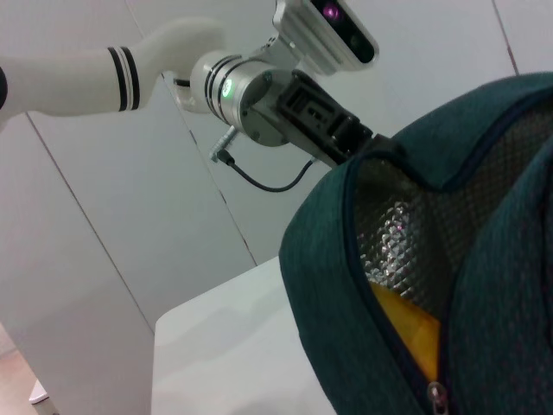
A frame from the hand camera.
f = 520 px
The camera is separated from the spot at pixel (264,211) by 4.9 ft.
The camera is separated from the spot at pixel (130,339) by 5.0 ft.
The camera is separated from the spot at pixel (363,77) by 3.6 ft.
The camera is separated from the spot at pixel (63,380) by 5.0 ft.
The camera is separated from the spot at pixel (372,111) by 3.7 ft.
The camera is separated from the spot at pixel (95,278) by 4.8 ft.
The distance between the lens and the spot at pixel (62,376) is 5.0 ft.
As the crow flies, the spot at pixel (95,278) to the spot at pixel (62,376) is 1.0 ft.
